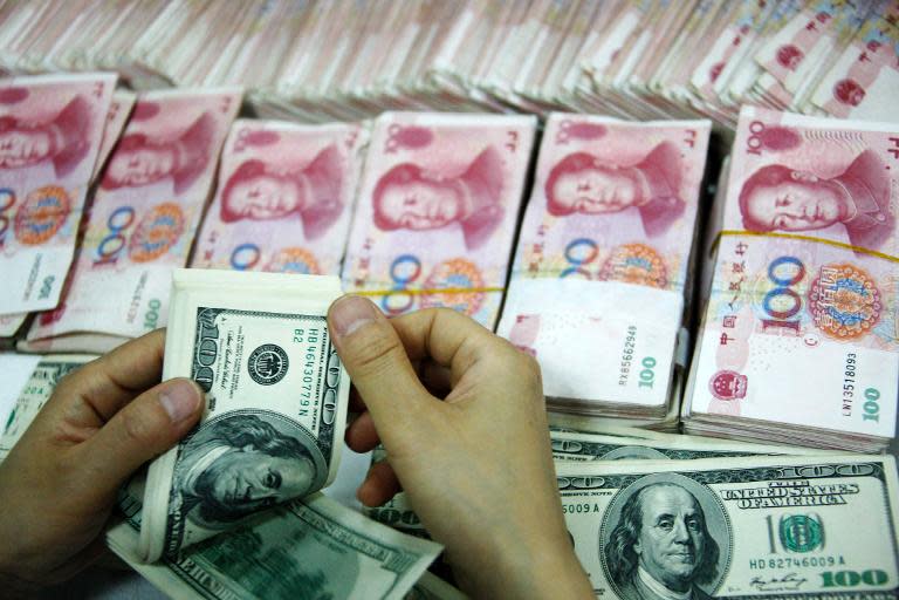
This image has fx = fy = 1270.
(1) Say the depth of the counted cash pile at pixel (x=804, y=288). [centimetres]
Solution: Maybe 49.5 cm.
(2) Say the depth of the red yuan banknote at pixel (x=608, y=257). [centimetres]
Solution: Maybe 52.2 cm.
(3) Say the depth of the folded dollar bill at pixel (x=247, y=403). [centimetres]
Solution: Maybe 42.7 cm.
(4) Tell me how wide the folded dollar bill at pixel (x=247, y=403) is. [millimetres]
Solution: Around 63 mm across.
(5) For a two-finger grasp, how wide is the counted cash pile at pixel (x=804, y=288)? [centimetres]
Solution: 7.1 cm
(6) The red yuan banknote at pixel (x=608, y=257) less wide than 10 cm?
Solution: Yes
